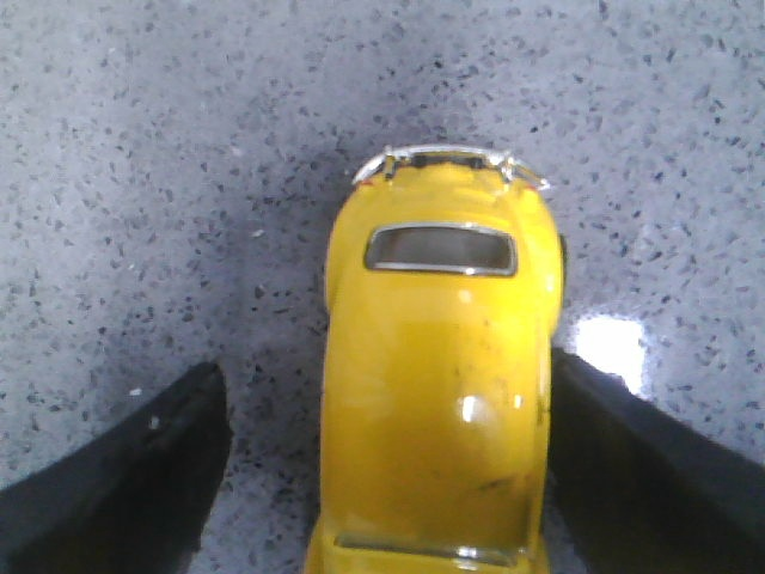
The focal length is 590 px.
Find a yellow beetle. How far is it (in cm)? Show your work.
Location: (445, 260)
Edges: (325, 356), (548, 368)
Apparent size = sqrt((548 - 325)^2 + (368 - 356)^2) = 223 px
Real size: about 3.4 cm
Depth = focal length * real size / apparent size = 590 * 3.4 / 223 = 9.0 cm
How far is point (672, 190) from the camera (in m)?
0.122
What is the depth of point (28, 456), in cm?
13.5
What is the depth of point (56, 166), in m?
0.139
